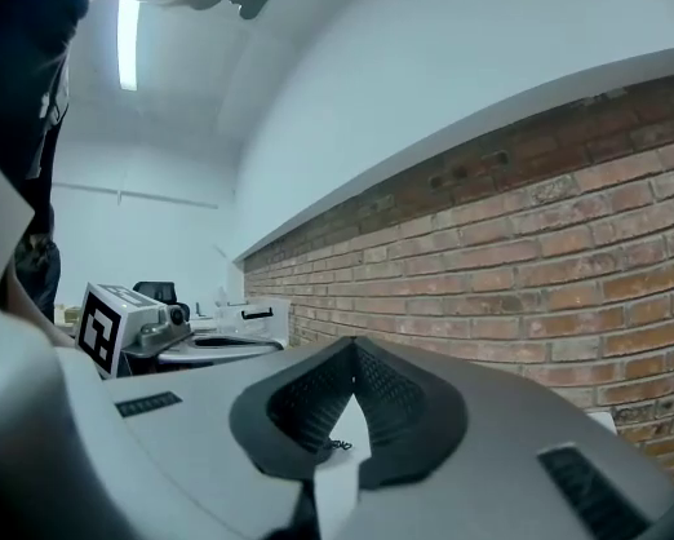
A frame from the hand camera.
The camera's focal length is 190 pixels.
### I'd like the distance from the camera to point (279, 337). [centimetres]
about 115.2 cm

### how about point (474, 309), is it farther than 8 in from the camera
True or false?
true

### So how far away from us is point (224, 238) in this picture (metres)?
about 2.277 m

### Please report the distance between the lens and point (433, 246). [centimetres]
about 50.3 cm

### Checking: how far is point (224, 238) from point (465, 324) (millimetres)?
about 2589 mm

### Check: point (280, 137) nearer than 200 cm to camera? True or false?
true

